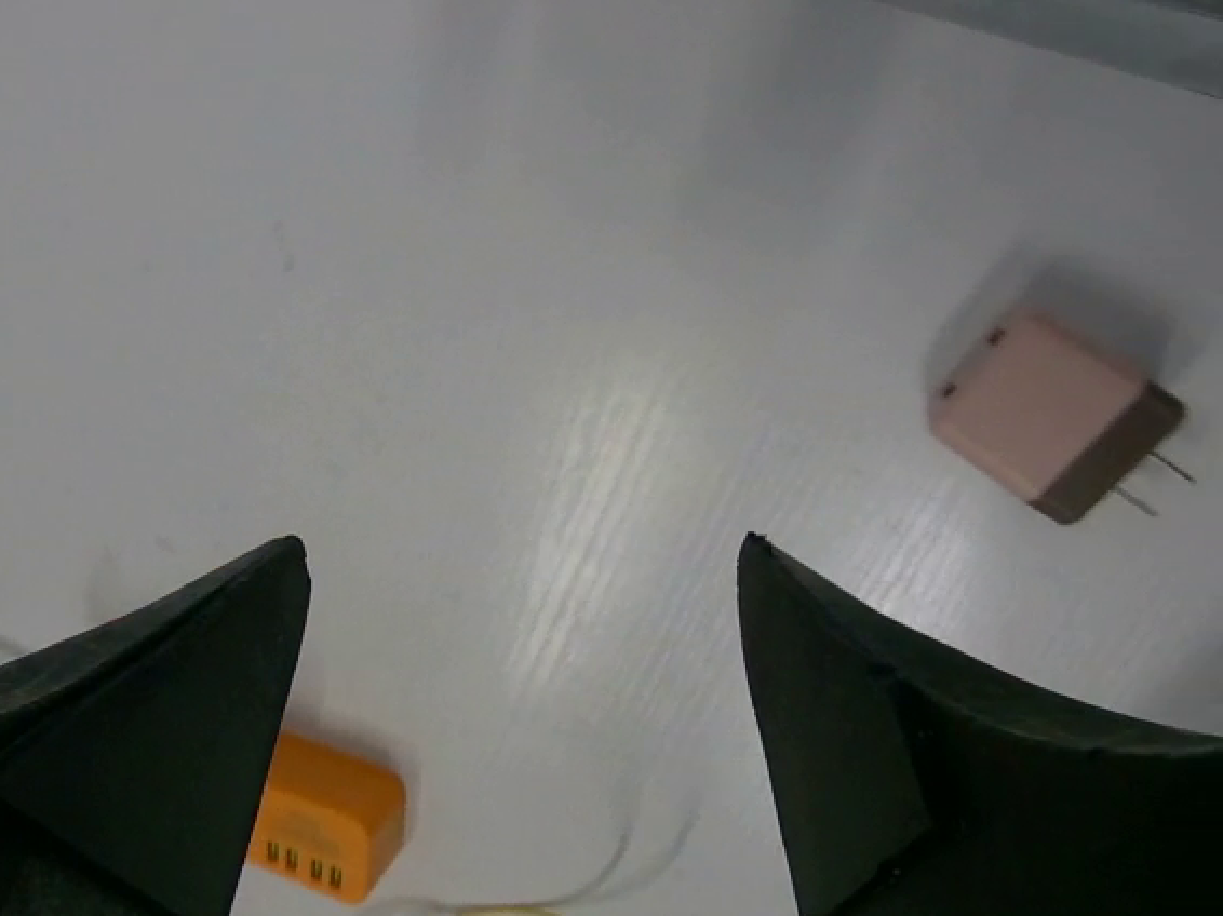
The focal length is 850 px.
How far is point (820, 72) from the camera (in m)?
0.227
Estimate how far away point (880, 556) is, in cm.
26.4
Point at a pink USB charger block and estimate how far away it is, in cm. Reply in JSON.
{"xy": [1057, 418], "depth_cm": 20.8}
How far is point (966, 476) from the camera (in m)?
0.248
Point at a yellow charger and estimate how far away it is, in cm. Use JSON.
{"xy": [331, 817], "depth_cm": 34.3}
